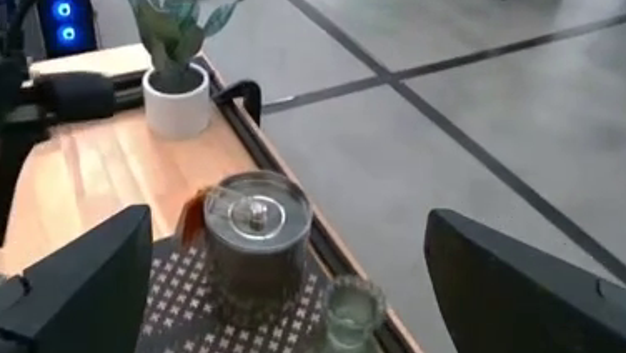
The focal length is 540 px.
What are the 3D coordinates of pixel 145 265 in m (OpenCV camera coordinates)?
(-0.031, 0.016, 0.098)

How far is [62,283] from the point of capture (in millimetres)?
69

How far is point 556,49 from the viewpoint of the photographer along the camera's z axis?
113.90 inches

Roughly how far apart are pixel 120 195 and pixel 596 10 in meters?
3.36

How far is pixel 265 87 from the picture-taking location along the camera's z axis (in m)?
2.38

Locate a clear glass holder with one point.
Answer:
(343, 333)

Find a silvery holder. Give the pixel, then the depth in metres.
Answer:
[255, 235], 0.364 metres

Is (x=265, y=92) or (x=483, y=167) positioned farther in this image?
(x=265, y=92)

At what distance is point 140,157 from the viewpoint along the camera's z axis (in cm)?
72.6

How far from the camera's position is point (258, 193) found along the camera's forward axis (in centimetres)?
39.2

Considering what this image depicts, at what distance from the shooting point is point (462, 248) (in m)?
0.10

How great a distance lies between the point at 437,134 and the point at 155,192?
1.73m

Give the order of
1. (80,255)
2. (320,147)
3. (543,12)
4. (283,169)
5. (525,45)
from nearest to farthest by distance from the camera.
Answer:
(80,255) < (283,169) < (320,147) < (525,45) < (543,12)

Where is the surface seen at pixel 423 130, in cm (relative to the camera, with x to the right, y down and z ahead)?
(43.9, -18.9, 225.3)

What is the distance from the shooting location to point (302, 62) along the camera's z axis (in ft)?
8.40

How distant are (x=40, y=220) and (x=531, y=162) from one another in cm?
194.1

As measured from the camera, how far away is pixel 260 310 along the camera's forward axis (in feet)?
1.29

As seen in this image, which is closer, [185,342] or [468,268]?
[468,268]

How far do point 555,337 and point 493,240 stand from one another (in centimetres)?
2.1
